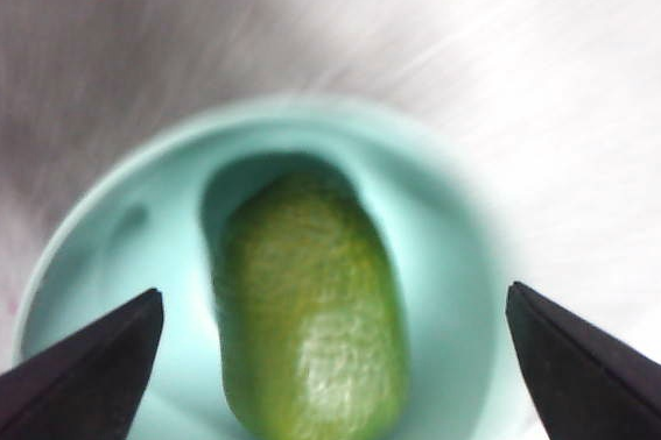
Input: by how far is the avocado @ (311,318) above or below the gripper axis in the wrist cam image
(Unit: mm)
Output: down 16
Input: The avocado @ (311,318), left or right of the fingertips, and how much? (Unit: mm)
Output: left 8
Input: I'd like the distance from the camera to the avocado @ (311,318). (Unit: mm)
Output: 143
